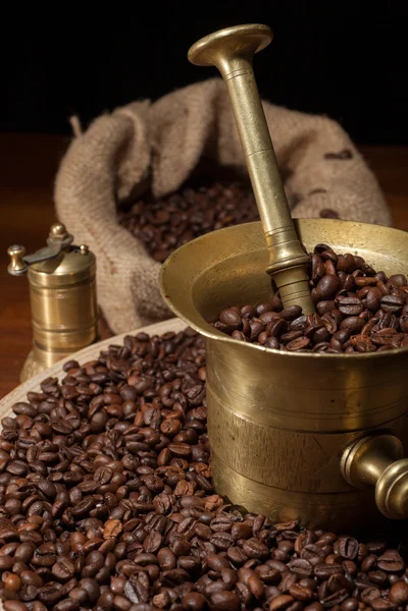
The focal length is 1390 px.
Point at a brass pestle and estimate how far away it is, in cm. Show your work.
Position in the image: (259, 154)
Endpoints: (226, 28), (304, 313)
Span in pixels = sqrt((304 - 226)^2 + (313 - 28)^2) = 295 px
Real span: about 17.3 cm
Depth = focal length * real span / span in pixels = 1390 * 17.3 / 295 = 81.5 cm
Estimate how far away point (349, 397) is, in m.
0.755
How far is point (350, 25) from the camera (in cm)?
141.8
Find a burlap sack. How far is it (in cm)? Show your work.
Position in the image: (171, 161)
Endpoints: (58, 213), (349, 143)
Span in pixels = sqrt((349 - 58)^2 + (213 - 143)^2) = 299 px
Real span: about 24.7 cm
Depth = focal length * real span / span in pixels = 1390 * 24.7 / 299 = 114.8 cm
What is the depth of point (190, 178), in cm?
123.3
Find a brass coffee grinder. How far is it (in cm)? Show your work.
Position in the image: (57, 298)
Endpoints: (53, 364), (59, 223)
Span in pixels = sqrt((59 - 53)^2 + (364 - 223)^2) = 141 px
Real span: about 9.9 cm
Depth = focal length * real span / span in pixels = 1390 * 9.9 / 141 = 97.6 cm
